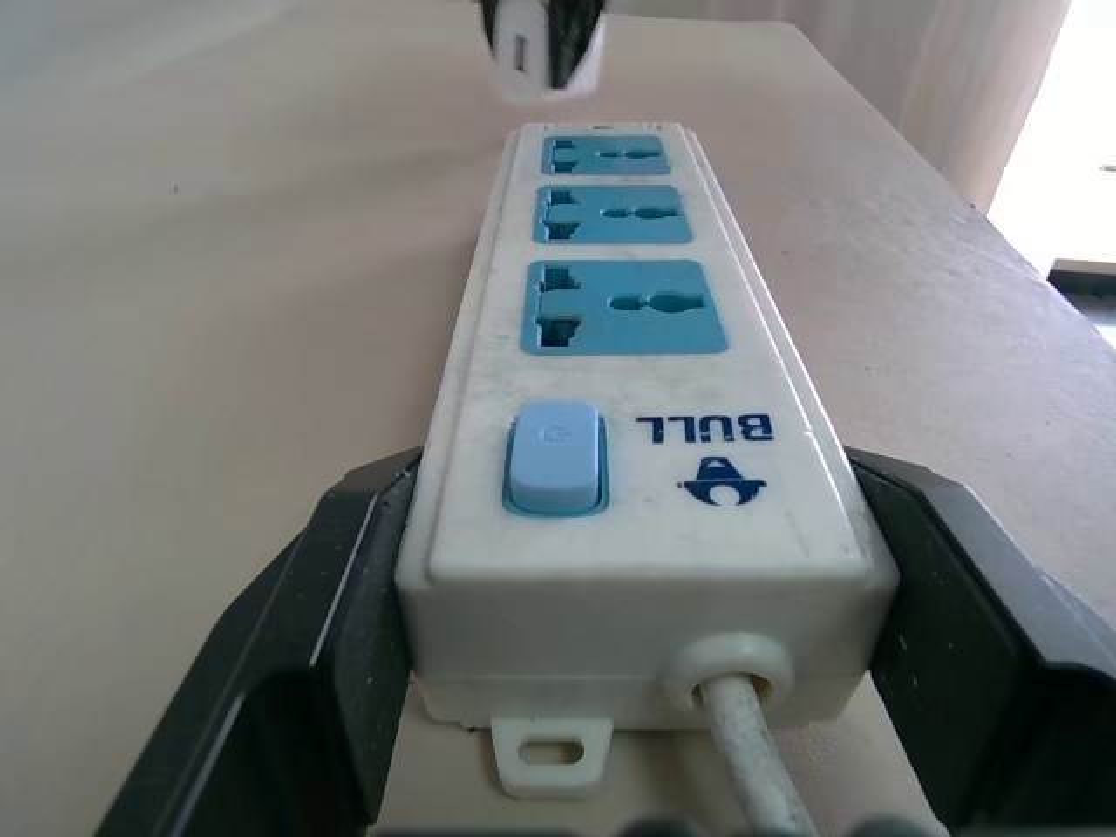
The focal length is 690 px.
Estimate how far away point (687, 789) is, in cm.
9.1
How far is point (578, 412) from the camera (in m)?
0.09
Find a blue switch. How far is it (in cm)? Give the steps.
Position in the image: (555, 454)
Edge pixels: (510, 458), (602, 458)
Span in pixels = 602 - 510 = 92 px
Actual span ~ 1.1 cm
Depth = focal length * actual span / span in pixels = 690 * 1.1 / 92 = 8.3 cm
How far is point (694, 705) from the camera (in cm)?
8.5
